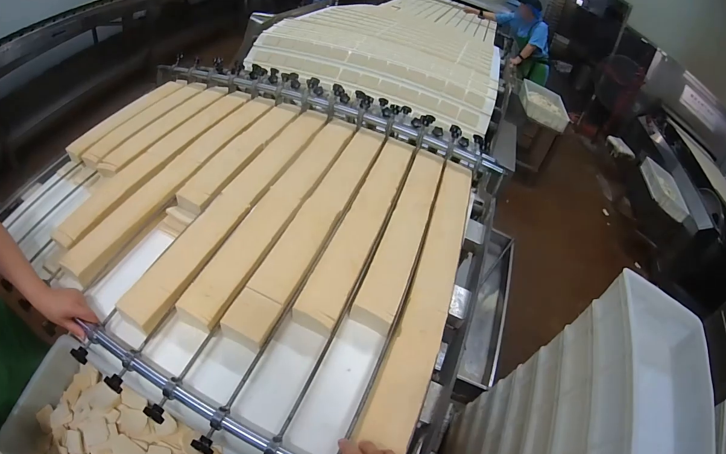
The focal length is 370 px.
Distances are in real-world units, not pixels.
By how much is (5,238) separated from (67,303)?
0.211 m

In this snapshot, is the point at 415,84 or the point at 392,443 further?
the point at 415,84

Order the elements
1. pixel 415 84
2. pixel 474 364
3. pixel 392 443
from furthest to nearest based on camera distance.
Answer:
pixel 474 364 > pixel 415 84 > pixel 392 443

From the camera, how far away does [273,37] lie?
1601mm

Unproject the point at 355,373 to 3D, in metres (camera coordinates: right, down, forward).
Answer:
(-0.008, 0.251, 0.603)

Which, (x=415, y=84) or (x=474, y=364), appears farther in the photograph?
(x=474, y=364)

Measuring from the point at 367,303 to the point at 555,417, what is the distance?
621 millimetres

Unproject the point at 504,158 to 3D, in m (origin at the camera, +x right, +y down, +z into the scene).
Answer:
(0.587, -0.291, 1.444)

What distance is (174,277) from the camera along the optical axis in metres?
0.603

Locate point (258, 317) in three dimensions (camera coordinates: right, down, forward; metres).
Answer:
(-0.170, 0.147, 0.578)

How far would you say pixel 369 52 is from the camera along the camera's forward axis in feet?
5.064

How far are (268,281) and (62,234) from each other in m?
0.494

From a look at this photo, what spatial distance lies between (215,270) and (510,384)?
3.455ft

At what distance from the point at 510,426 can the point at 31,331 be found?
1362 mm

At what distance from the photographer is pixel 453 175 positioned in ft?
3.199

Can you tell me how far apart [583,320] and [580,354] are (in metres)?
0.106

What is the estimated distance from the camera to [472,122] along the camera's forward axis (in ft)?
4.748

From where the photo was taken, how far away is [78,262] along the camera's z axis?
582mm

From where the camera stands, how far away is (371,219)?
785 mm

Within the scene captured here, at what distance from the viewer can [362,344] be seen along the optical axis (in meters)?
0.633

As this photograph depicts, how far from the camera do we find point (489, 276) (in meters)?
2.360

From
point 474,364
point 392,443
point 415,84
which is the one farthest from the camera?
point 474,364
